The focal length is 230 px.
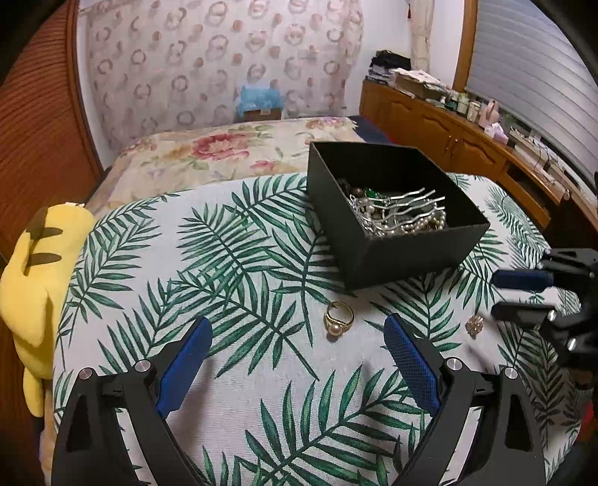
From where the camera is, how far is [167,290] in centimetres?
15.4

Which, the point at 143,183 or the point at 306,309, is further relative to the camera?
the point at 143,183

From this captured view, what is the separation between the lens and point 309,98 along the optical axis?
1687 millimetres

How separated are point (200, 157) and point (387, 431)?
1034 mm

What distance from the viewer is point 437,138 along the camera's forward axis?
119.1 centimetres

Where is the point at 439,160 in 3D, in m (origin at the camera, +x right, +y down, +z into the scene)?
(0.939, -0.630, 1.238)

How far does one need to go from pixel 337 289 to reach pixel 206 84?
1.97 m

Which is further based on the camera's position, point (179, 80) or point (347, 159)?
point (179, 80)

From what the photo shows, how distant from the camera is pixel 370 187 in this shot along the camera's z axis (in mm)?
238

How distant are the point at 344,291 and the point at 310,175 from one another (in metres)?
0.11

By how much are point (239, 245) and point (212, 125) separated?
193.0 centimetres

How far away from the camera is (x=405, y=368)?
86 mm

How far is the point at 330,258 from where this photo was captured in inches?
7.15

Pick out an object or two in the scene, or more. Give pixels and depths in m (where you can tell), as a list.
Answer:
- black box [396,239]: 0.124 m
- pearl ring [338,318]

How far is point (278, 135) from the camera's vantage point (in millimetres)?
1020

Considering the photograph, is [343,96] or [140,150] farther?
[343,96]

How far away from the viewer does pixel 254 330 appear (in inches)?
5.56

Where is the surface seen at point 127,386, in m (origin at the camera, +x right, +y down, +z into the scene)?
(-0.059, 0.045, 0.052)
